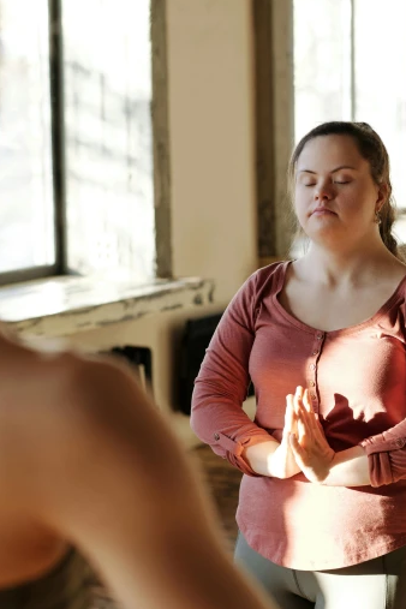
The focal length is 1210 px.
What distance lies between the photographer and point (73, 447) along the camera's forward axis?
603 millimetres

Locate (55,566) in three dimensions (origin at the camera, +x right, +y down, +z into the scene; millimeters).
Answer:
(-85, 152, 706)

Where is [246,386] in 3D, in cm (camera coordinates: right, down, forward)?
(8, 16, 234)

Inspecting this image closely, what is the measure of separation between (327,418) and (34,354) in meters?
1.50

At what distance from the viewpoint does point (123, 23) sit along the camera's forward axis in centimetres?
513

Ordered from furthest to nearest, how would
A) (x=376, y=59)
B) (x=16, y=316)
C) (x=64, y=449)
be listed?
(x=376, y=59) > (x=16, y=316) > (x=64, y=449)

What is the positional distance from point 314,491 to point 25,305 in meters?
2.68

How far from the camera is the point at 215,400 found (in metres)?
2.25

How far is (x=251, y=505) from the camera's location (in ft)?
7.06

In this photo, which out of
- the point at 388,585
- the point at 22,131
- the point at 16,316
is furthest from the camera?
the point at 22,131

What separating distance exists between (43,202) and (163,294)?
684 mm

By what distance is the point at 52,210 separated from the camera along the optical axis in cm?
531

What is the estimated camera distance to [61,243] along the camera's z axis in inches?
212

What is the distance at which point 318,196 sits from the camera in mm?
2183

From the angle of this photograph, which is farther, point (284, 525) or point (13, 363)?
point (284, 525)

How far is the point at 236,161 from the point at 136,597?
207 inches

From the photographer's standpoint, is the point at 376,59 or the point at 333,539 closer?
the point at 333,539

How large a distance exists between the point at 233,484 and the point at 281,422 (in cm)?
305

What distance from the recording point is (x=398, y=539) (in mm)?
2033

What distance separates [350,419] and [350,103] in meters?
5.64

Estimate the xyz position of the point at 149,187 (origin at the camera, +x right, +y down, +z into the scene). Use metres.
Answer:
(-0.23, -0.50, 5.23)

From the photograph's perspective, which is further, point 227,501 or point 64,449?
point 227,501

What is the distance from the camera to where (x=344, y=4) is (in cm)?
737
